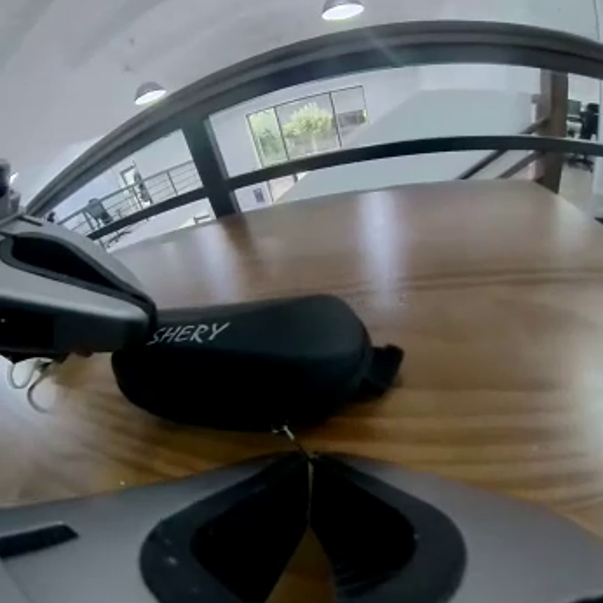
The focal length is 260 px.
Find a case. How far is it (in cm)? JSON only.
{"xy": [251, 356], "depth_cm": 10.8}
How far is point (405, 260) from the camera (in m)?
0.231
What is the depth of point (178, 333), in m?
0.125
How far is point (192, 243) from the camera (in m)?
0.447
